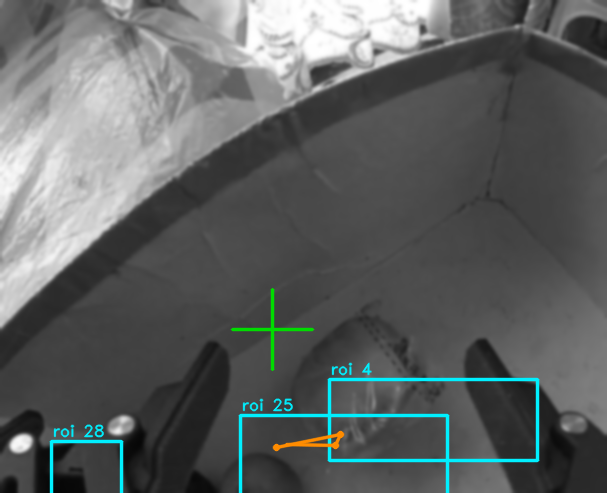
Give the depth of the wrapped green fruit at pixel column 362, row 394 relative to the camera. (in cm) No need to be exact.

14 cm

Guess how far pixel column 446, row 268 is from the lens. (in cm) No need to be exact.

20 cm

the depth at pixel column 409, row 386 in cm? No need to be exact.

13 cm

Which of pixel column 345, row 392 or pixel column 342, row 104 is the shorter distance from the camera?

Pixel column 342, row 104

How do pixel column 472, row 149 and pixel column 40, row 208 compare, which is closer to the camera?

Pixel column 40, row 208

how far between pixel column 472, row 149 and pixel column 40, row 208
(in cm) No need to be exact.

20 cm

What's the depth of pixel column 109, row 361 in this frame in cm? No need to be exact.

15 cm

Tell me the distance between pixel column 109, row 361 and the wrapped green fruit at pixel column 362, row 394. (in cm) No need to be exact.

11 cm

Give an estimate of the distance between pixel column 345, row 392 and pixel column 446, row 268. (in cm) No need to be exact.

9 cm

